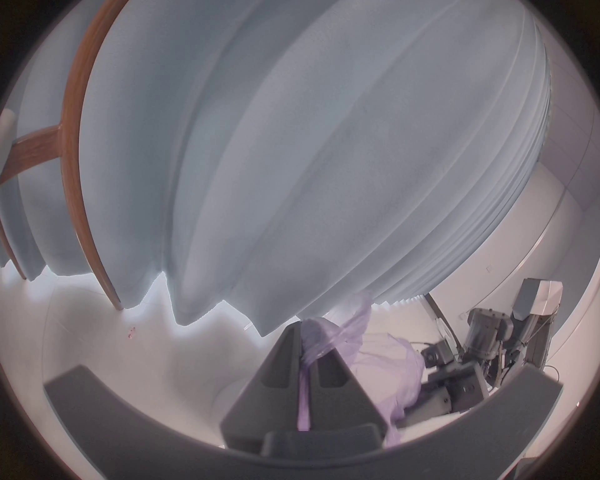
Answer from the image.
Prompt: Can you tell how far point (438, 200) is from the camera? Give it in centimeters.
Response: About 26.7 cm.

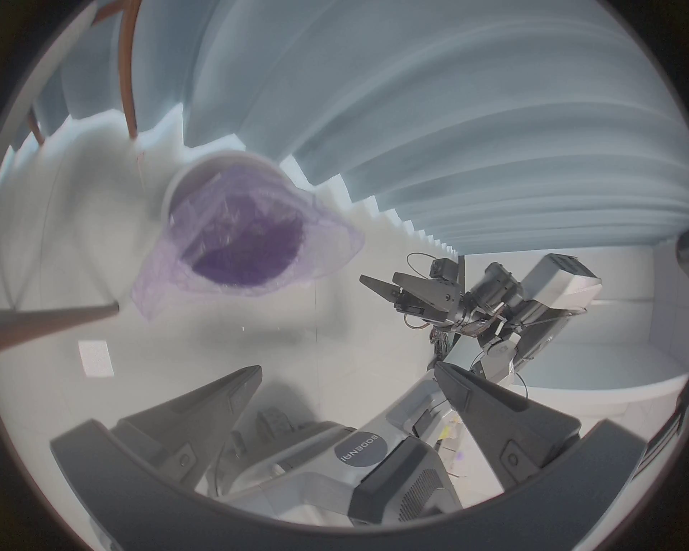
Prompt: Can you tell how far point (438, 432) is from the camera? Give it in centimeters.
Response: About 31.4 cm.

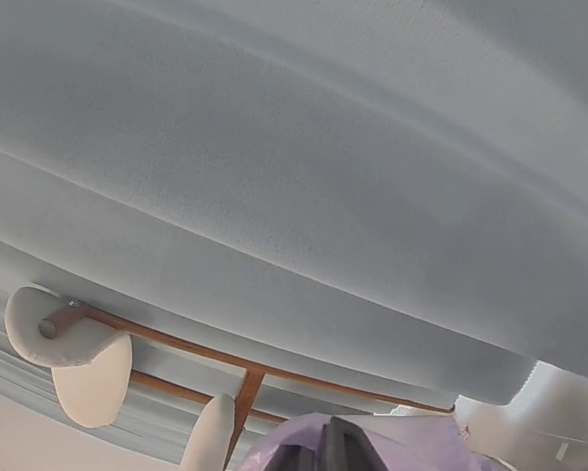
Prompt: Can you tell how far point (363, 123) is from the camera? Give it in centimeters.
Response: About 26.0 cm.

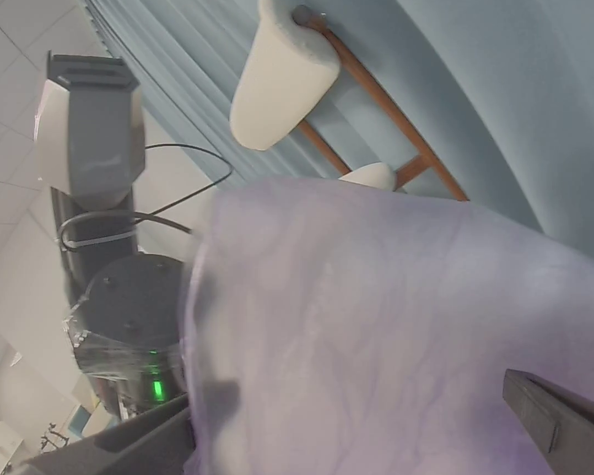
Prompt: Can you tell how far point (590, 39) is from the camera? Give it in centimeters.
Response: About 16.9 cm.

